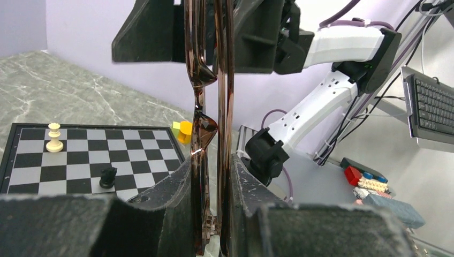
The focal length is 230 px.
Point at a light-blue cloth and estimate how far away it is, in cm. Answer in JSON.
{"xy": [401, 208], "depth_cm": 63.4}
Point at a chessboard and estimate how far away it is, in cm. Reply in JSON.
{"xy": [136, 149], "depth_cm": 50.4}
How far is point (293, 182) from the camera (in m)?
0.66
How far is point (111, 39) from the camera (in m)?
0.73
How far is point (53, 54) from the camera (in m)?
0.78
